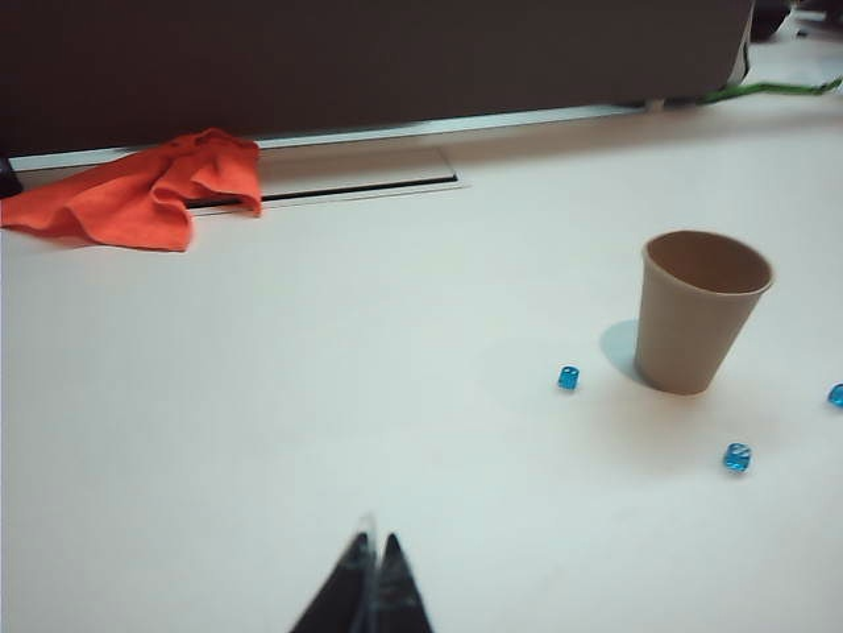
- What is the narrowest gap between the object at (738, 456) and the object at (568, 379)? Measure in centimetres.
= 9.8
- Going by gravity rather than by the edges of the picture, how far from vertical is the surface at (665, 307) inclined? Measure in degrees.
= 7
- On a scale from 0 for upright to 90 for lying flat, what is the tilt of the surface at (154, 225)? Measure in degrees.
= 80
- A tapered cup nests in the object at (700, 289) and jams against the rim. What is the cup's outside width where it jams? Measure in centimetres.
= 6.9
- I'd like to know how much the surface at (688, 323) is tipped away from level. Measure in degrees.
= 82
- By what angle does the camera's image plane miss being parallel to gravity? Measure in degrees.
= 39
